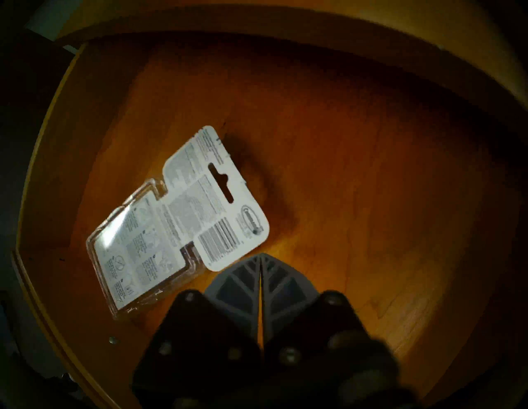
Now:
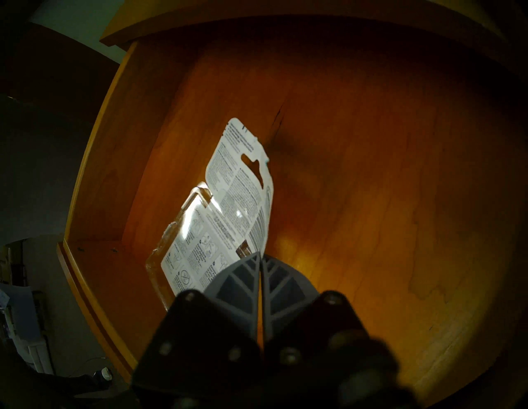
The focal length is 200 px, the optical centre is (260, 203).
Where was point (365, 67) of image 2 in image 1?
[311, 82]
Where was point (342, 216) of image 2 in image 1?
[279, 229]
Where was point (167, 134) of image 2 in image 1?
[113, 136]
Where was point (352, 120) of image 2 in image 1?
[293, 137]
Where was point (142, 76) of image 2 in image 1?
[90, 77]
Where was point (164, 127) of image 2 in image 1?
[111, 128]
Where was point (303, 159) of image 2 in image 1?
[245, 172]
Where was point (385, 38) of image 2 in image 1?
[335, 51]
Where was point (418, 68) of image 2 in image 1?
[364, 84]
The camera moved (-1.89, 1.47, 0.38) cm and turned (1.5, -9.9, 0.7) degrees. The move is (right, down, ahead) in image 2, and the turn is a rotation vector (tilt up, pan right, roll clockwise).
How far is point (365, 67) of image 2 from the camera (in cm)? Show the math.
Match in image 1: (311, 82)
Lens distortion: too large to triangulate
Depth by eye ~ 14.8 cm
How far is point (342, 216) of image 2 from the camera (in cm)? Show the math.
Match in image 1: (279, 229)
Lens distortion: small
With the camera's turn undone = (279, 229) rotated by (-1.5, 9.9, -0.7) degrees = (315, 235)
Shift in x = 315 - 342 = -27 px
Pixels from centre = 315 - 260 = 55 px
Depth = (focal length * move right - pixels from centre * move ahead) / shift = (200 * (-1.89) - 55 * 0.38) / (-27) = (-378 - 20.9) / (-27) = -398.9 / (-27) = 14.8 cm
